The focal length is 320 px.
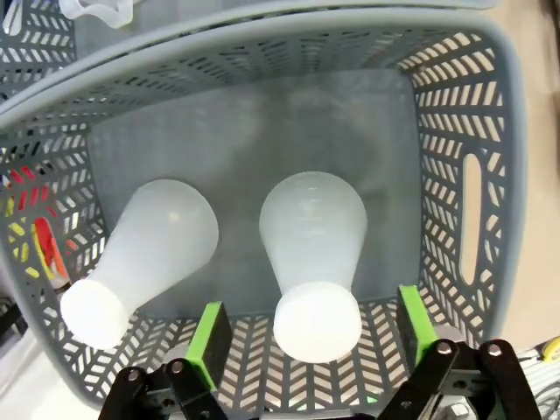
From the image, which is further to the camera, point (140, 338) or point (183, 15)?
point (140, 338)

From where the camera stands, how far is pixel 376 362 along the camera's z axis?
0.211m

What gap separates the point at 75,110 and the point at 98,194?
11.2 cm

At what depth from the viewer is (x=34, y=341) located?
112.0cm

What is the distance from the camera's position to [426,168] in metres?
0.229

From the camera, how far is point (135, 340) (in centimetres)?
26.5

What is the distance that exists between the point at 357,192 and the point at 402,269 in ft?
0.280

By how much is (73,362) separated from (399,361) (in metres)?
0.253

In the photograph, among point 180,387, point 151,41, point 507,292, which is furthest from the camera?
point 507,292

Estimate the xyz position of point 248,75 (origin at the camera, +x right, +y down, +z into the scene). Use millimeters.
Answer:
(-22, -93, 197)

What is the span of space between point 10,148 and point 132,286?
13.6cm

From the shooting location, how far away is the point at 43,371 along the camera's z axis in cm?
96.4

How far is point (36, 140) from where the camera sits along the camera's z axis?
7.17 inches

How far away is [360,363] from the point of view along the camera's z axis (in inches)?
8.44

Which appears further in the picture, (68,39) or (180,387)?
(68,39)

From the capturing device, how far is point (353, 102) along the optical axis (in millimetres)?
226

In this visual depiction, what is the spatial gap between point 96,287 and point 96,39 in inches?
8.51

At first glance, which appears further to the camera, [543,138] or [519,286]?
[519,286]

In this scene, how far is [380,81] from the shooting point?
0.219 meters

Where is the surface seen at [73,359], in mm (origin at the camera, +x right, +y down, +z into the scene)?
(-167, 115, 197)

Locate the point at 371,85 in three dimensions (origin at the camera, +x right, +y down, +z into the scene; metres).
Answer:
(0.067, -0.098, 0.220)

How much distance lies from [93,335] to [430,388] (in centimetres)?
15.4

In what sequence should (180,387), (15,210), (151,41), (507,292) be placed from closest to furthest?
(180,387) → (151,41) → (507,292) → (15,210)
